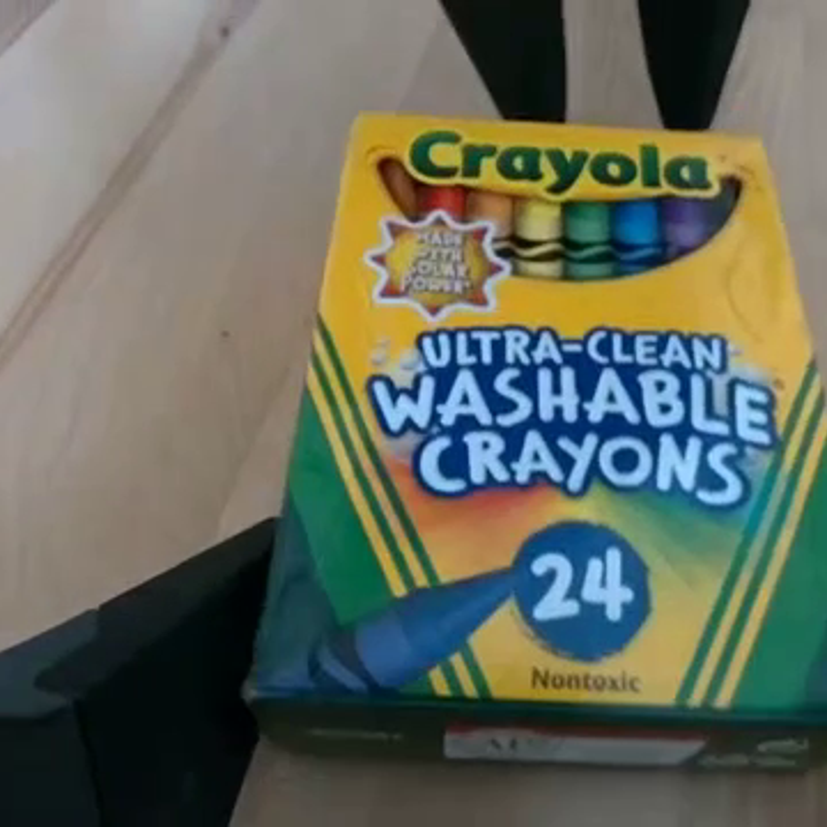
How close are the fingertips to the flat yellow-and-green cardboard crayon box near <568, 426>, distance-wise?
Estimated at 2 centimetres.
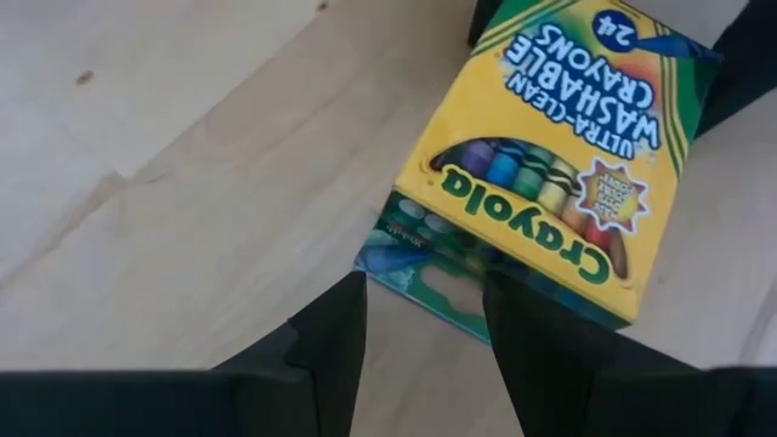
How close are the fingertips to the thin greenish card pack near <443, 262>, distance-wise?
Estimated at 1 centimetre.
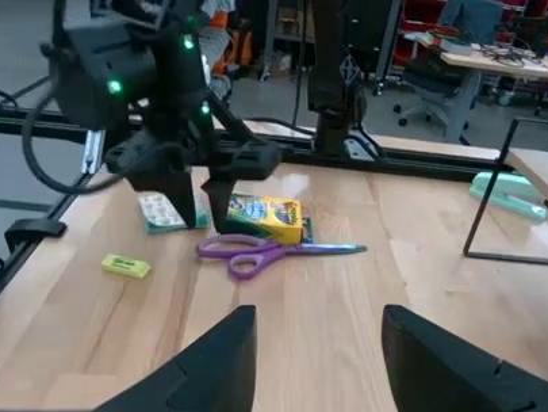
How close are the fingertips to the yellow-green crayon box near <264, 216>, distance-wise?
Estimated at 43 centimetres.
